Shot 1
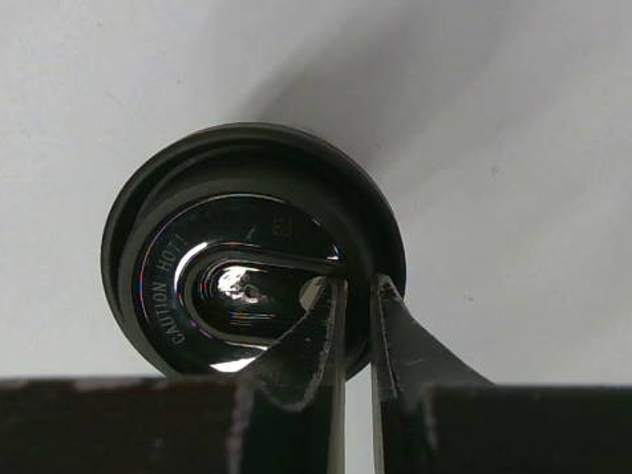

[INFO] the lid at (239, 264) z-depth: 148 millimetres.
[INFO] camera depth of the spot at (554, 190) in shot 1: 235 millimetres.
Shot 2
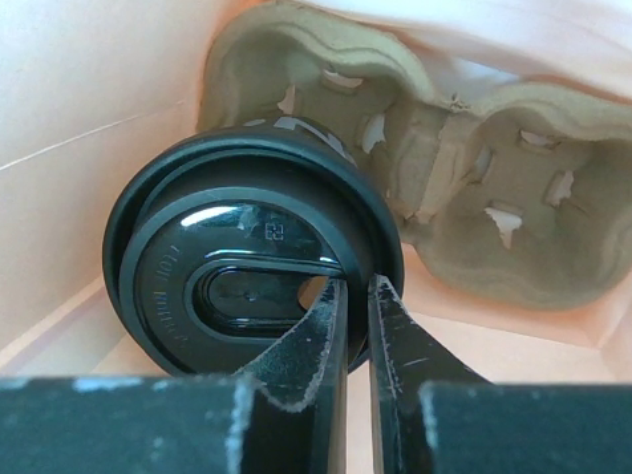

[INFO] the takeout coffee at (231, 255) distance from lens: 139 millimetres.
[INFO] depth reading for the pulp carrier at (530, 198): 256 millimetres.
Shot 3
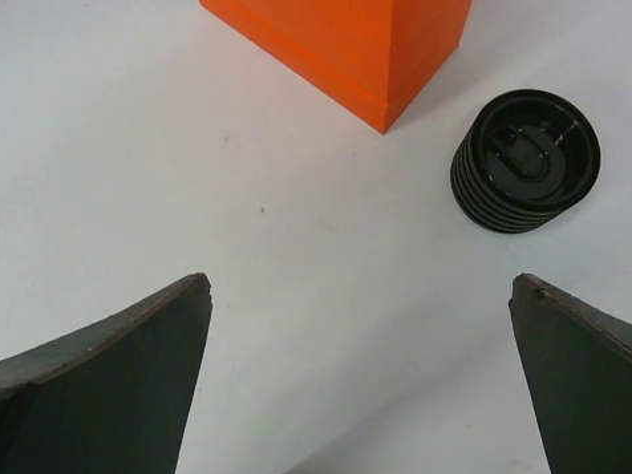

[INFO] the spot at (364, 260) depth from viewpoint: 402 millimetres.
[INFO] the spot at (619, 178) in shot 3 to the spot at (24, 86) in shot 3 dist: 507 millimetres.
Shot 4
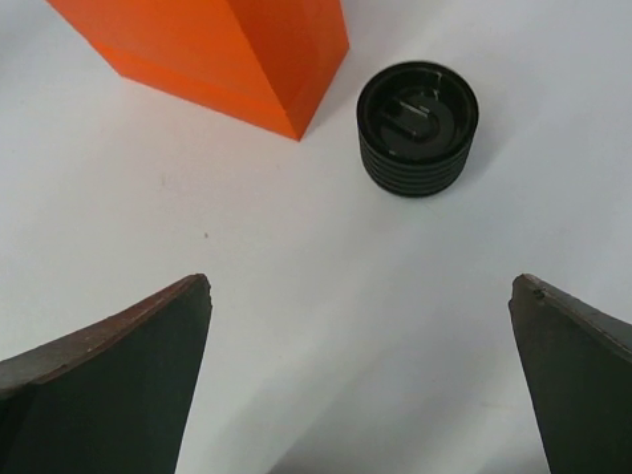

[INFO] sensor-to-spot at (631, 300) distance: 374 millimetres.
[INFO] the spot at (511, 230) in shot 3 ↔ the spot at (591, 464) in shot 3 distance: 300 millimetres.
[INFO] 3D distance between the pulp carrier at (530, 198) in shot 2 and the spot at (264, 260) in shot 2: 172 millimetres.
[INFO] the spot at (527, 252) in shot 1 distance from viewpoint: 246 millimetres.
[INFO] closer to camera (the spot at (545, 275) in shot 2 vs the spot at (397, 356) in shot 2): The spot at (397, 356) in shot 2.
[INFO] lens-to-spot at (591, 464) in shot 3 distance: 94 millimetres.
